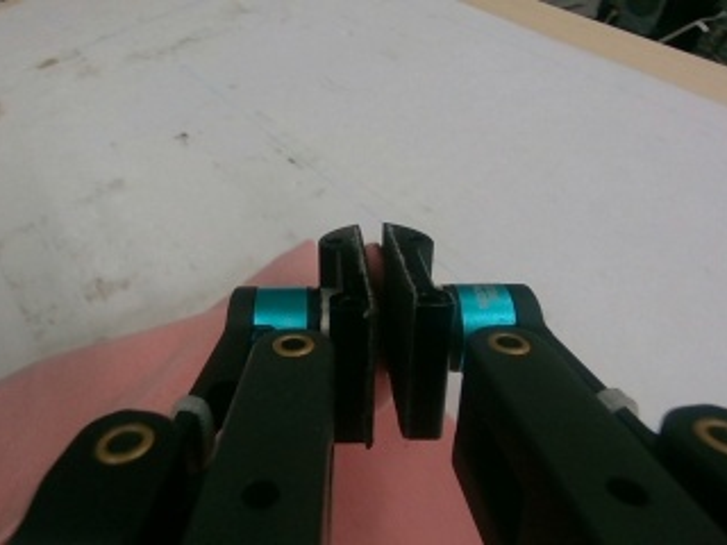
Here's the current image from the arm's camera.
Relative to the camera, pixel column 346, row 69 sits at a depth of 336 mm.
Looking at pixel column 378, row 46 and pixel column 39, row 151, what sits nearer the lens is pixel column 39, row 151.
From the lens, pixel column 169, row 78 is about 338 mm away.
